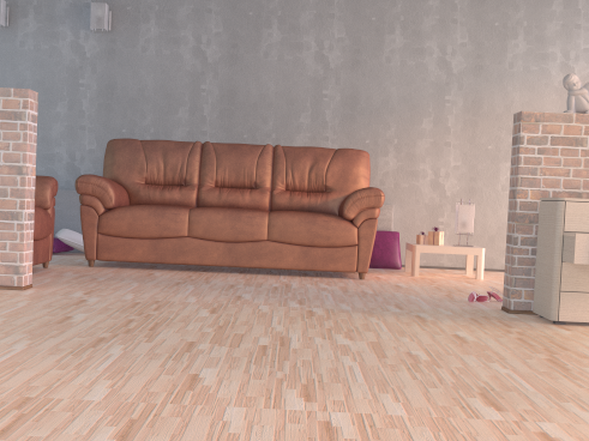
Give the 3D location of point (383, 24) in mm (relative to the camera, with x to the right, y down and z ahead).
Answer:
(758, -1677, 9193)

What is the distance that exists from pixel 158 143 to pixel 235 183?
0.69m

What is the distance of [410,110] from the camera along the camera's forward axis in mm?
9203

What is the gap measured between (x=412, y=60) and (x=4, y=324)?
5748 mm

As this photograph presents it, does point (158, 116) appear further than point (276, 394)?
Yes

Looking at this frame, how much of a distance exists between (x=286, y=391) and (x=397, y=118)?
6.41 metres

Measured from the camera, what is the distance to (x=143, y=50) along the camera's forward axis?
9192 millimetres

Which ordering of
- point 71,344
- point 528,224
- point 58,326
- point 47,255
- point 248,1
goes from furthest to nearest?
1. point 248,1
2. point 47,255
3. point 528,224
4. point 58,326
5. point 71,344

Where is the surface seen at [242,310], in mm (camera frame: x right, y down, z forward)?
(-248, 434, 5080)

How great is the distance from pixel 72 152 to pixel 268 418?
6.93 meters

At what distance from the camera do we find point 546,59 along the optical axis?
9199mm

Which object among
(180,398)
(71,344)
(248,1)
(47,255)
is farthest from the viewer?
(248,1)

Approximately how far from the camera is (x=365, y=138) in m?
9.21

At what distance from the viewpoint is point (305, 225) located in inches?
294

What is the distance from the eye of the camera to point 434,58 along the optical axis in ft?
30.2

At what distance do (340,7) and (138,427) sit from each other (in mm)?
7157

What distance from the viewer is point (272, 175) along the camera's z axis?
819 centimetres

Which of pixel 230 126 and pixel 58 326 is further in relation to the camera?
pixel 230 126

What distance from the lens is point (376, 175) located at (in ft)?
30.2

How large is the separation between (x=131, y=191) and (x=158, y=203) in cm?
24

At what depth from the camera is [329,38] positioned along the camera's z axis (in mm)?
9193

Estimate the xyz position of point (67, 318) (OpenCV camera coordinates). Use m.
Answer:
(-0.96, 0.41, 4.47)

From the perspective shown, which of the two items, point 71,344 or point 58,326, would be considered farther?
point 58,326
